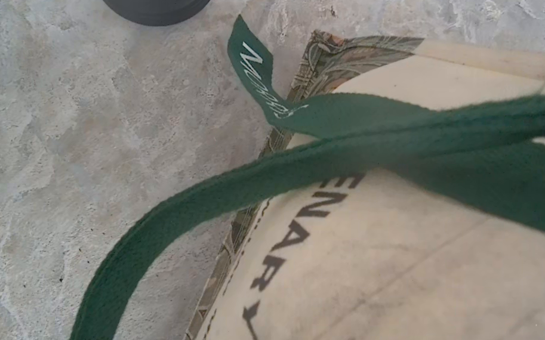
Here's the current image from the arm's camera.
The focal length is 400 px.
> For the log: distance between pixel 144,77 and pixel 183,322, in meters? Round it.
About 0.19 meters
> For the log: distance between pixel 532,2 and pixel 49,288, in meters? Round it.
About 0.49 meters
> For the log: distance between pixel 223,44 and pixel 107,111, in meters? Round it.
About 0.11 meters
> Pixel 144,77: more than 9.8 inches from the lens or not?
Yes
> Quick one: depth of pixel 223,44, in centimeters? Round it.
About 35 centimeters
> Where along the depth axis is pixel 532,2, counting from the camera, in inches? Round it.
About 15 inches
